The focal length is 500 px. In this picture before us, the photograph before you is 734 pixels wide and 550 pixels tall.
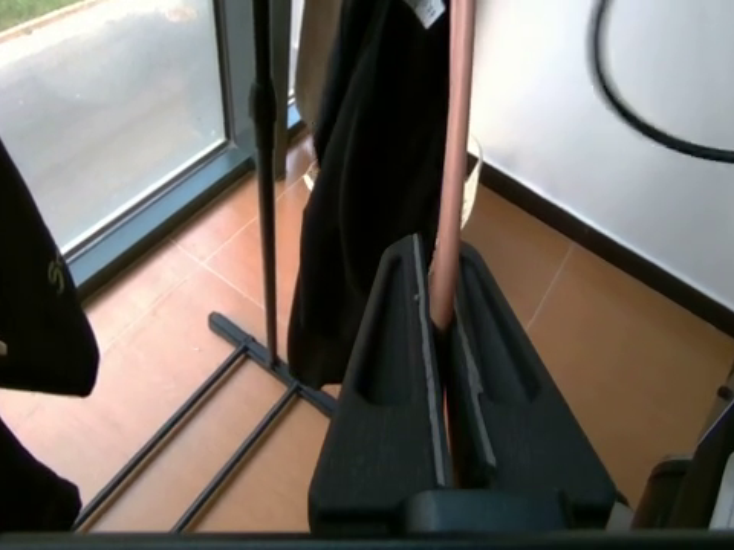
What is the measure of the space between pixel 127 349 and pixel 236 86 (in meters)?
0.753

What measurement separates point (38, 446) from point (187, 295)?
44.0 cm

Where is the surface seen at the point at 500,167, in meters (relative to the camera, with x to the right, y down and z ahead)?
(0.420, -0.339, 1.534)

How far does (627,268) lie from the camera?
1.482m

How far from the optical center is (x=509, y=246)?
150.6 cm

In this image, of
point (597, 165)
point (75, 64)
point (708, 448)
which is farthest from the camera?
point (597, 165)

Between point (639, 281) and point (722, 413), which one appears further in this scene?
point (639, 281)

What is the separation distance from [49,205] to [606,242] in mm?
1496

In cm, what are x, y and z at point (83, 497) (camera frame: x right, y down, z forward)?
(-56.3, 44.3, 100.9)

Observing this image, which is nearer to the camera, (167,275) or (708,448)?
(708,448)

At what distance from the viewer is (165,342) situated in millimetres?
1205

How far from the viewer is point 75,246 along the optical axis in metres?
1.283

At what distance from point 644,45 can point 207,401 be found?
4.139 feet

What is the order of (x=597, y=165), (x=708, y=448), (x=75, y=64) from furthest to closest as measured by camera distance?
(x=597, y=165) → (x=75, y=64) → (x=708, y=448)

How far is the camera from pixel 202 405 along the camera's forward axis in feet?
3.723

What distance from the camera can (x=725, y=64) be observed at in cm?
99.0

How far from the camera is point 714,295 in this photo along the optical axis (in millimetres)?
1383

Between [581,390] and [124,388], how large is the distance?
1.118 meters

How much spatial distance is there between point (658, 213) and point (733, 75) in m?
0.406

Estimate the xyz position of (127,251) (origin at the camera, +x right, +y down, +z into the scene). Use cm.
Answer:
(-61.1, -6.2, 130.0)

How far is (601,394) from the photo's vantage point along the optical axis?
4.187 ft

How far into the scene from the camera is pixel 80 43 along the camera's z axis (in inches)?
40.09

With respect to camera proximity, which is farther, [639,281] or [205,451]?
[639,281]
